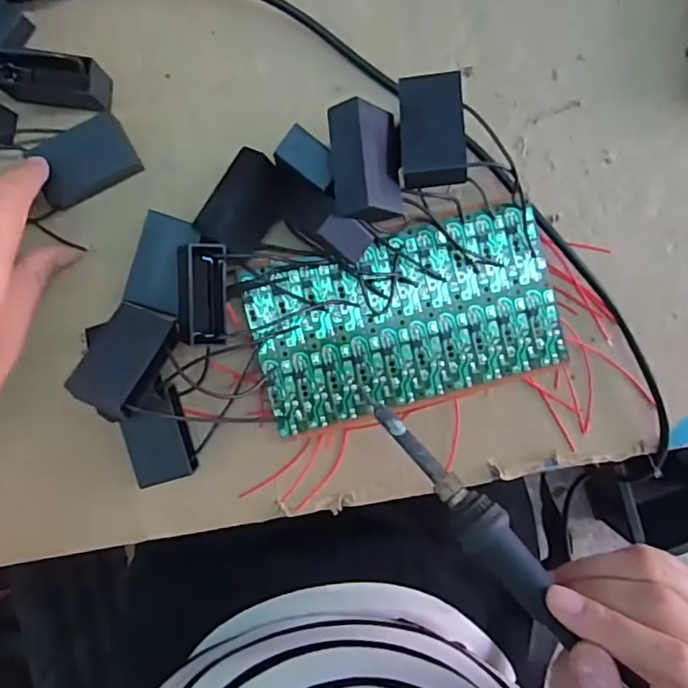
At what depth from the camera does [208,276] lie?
0.286 meters

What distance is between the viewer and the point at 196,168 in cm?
30.4

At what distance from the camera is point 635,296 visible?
0.325 m

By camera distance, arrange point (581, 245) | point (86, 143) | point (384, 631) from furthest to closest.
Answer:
point (384, 631) > point (581, 245) > point (86, 143)

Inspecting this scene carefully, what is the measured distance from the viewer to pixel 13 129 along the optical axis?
298 millimetres

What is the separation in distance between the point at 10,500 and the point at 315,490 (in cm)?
16.6

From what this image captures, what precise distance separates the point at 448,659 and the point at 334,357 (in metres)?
0.210

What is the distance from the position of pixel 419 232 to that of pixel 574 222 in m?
0.089

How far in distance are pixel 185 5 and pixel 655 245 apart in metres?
0.282

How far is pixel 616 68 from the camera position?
0.312m

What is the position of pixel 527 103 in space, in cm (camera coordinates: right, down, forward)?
(9.9, -12.9, 31.2)

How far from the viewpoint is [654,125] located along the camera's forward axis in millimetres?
317

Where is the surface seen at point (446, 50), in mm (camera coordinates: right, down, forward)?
(54, -156, 307)

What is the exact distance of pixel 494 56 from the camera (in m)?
0.310

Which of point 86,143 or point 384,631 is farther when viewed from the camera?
point 384,631

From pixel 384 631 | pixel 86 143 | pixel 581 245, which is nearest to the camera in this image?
pixel 86 143

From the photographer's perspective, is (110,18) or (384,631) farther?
(384,631)

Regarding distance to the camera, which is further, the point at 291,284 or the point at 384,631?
the point at 384,631

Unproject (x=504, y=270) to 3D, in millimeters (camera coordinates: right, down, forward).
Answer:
(85, -39, 307)

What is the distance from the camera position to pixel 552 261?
319 mm

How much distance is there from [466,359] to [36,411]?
23.4cm

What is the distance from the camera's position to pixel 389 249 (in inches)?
12.02

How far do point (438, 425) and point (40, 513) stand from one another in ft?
0.739
